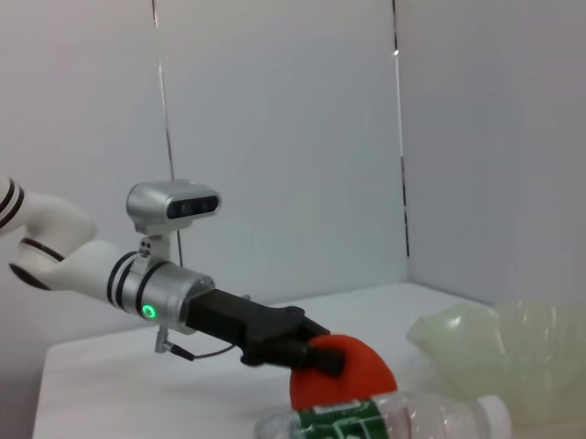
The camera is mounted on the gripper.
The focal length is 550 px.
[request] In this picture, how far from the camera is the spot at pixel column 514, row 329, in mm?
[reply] 561 mm
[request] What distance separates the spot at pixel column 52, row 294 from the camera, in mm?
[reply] 799 mm
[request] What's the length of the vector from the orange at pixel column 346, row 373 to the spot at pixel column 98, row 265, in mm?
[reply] 267 mm
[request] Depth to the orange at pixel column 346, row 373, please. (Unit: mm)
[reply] 449 mm
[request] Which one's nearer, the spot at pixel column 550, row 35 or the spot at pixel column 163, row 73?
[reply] The spot at pixel column 550, row 35
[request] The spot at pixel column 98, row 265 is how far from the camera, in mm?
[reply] 548 mm
